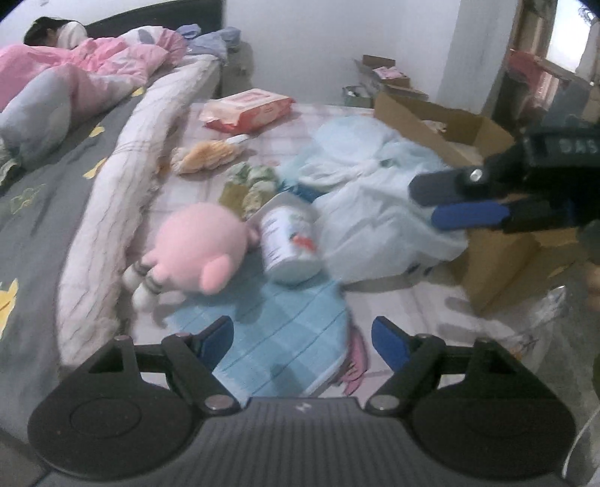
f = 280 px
- Determine whether the white canister seen at (289, 240) or point (353, 292) is closer to the camera. Reply in plain English.
- Of the white canister seen at (289, 240) and point (353, 292), the camera is closer to the white canister seen at (289, 240).
- Is the pink plush toy seen at (195, 247) at a shallower depth than the rolled quilt seen at (113, 195)?
- yep
- For this photo, is the cardboard box seen at (480, 262) or the red-and-white wipes pack seen at (248, 109) closer to the camera? Reply in plain English.
- Depth-wise, of the cardboard box seen at (480, 262) and the red-and-white wipes pack seen at (248, 109), the nearer is the cardboard box.
- I'd like the distance from the camera to the light blue towel seen at (278, 337). Reply in plain English.
- The depth of the light blue towel seen at (278, 337) is 22.0cm.
- depth of the big pale blue plastic bag seen at (375, 195)
Reply in plain English.
- The camera sees the big pale blue plastic bag seen at (375, 195) at a depth of 25.4cm.
- Between point (95, 278) and point (234, 54), which is at greater depth? Reply in plain English.
- Of the pair point (95, 278) and point (234, 54), the one farther out is point (234, 54).
- Point (130, 268) is how far from the camera? Reply in plain English.
- The estimated depth of point (130, 268) from the camera is 23.0cm.
